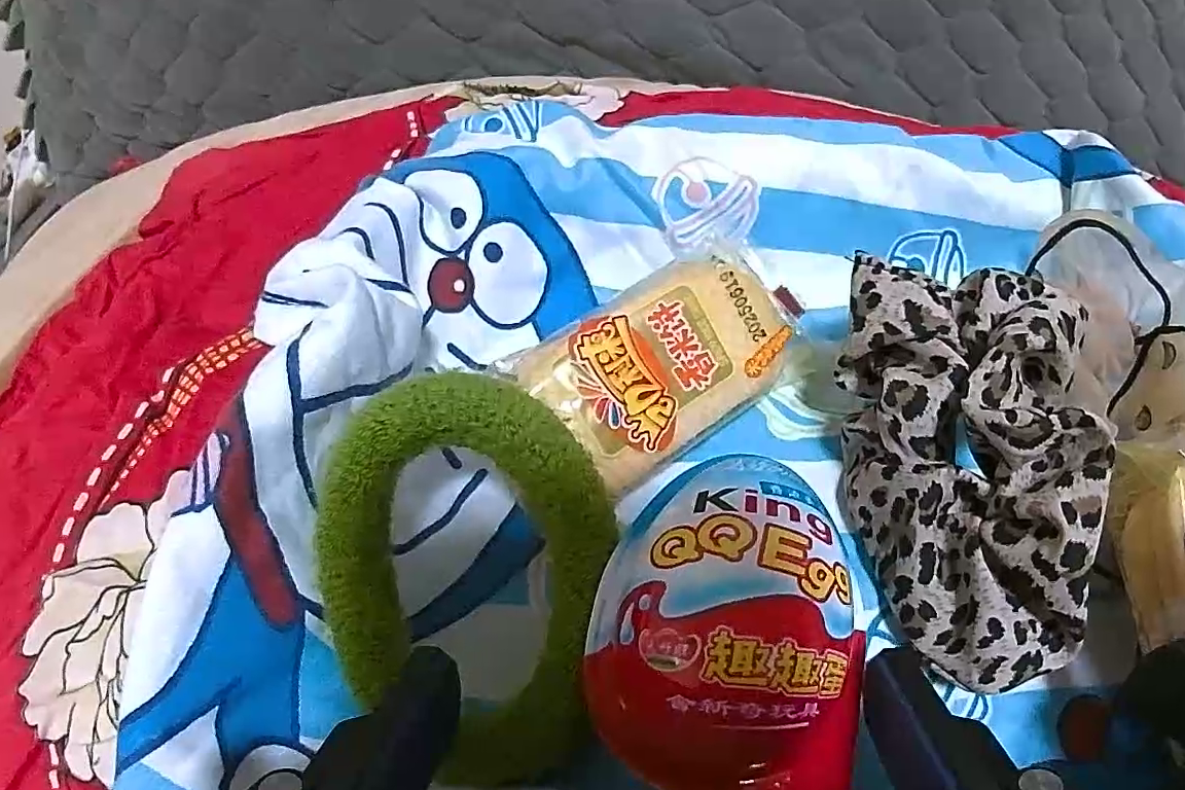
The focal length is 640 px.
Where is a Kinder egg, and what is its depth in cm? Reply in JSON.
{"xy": [725, 652], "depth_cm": 9.7}
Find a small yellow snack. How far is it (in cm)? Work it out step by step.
Pixel: (685, 346)
Edges: (620, 294), (715, 425)
Span in the image = √((715 - 620)² + (425 - 294)²) = 162 px
Physical span ≈ 4.1 cm
Depth = focal length × physical span / span in the image = 640 × 4.1 / 162 = 16.2 cm
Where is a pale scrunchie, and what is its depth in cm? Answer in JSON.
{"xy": [982, 564], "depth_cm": 12.3}
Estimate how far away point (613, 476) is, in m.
0.15
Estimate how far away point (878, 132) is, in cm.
19.3
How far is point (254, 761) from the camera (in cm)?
10.0
